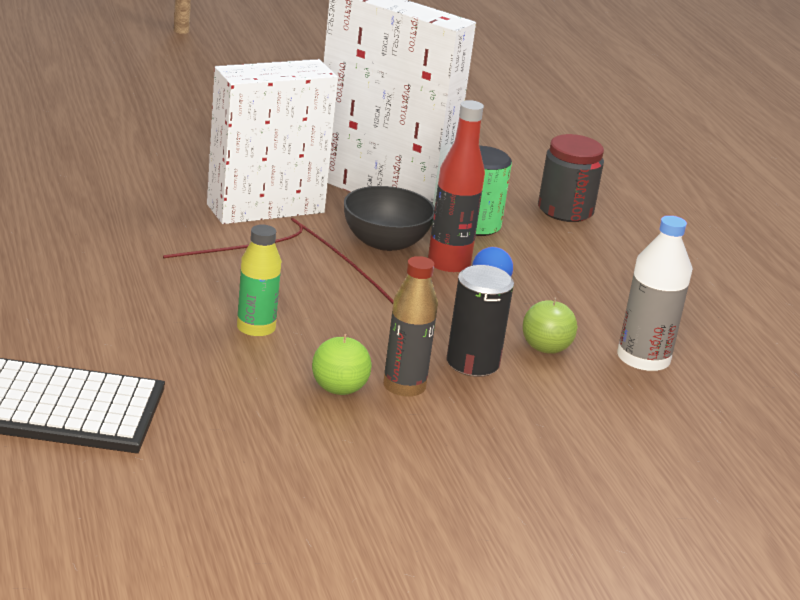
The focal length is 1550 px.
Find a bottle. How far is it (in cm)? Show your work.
Pixel: (259, 283)
Opposite edges: (255, 335), (264, 225)
Size in pixels = sqrt((264 - 255)^2 + (335 - 225)^2) = 110 px
True size ≈ 14.0 cm
Distance from the camera = focal length * true size / size in pixels = 1550 * 14.0 / 110 = 197.3 cm
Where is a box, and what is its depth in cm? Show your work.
Pixel: (270, 140)
Opposite edges: (211, 138), (330, 145)
Size in pixels = sqrt((330 - 211)^2 + (145 - 138)^2) = 119 px
True size ≈ 16.4 cm
Distance from the camera = focal length * true size / size in pixels = 1550 * 16.4 / 119 = 213.6 cm
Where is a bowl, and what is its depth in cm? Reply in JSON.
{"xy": [388, 212], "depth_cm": 218.6}
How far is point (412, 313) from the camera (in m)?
1.761
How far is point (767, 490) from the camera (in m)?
1.732
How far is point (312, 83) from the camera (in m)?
2.096
